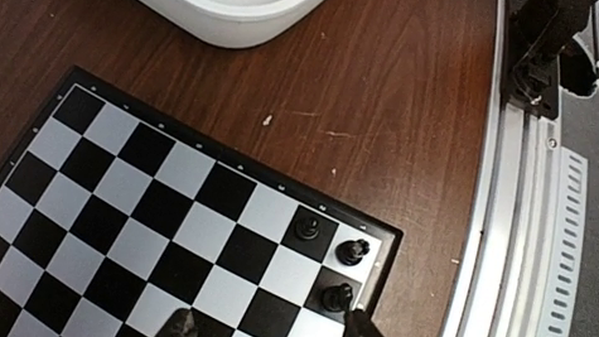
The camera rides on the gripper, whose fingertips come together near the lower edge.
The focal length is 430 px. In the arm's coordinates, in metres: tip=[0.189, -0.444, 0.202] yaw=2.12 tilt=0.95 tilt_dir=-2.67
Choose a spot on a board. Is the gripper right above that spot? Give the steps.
Board: at (119, 220)
Going straight down, the gripper lands at: (241, 329)
Gap right in the picture ~ -0.083 m
Gap up in the picture ~ 0.067 m
Picture right, in the arm's axes = (cos(yaw), sin(yaw)) = (cos(2.12), sin(2.12)) = (-0.522, 0.853)
Picture up, in the arm's axes = (-sin(yaw), cos(yaw)) = (-0.853, -0.522)
Move = gap right * picture right + gap up * picture up = -0.083 * (-0.522, 0.853) + 0.067 * (-0.853, -0.522) = (-0.014, -0.106) m
Target = tip + move = (0.189, -0.444) + (-0.014, -0.106) = (0.175, -0.550) m
Distance to move = sqrt((-0.014)**2 + (-0.106)**2) = 0.107 m
Lined up (within 0.02 m)? 0.107 >= 0.02, so no
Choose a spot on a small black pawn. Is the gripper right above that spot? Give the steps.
Small black pawn: at (351, 251)
Going straight down, the gripper lands at: (241, 329)
Gap right in the picture ~ 0.068 m
Gap up in the picture ~ 0.048 m
Picture right, in the arm's axes = (cos(yaw), sin(yaw)) = (cos(2.12), sin(2.12)) = (-0.522, 0.853)
Picture up, in the arm's axes = (-sin(yaw), cos(yaw)) = (-0.853, -0.522)
Move = gap right * picture right + gap up * picture up = 0.068 * (-0.522, 0.853) + 0.048 * (-0.853, -0.522) = (-0.076, 0.033) m
Target = tip + move = (0.189, -0.444) + (-0.076, 0.033) = (0.113, -0.411) m
Distance to move = sqrt((-0.076)**2 + 0.033**2) = 0.083 m
Lined up (within 0.02 m)? 0.083 >= 0.02, so no
